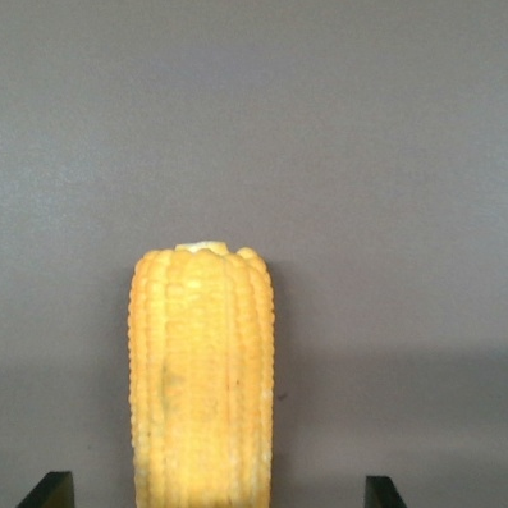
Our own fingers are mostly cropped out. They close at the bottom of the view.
fingertips to the corn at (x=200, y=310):
0.060 meters
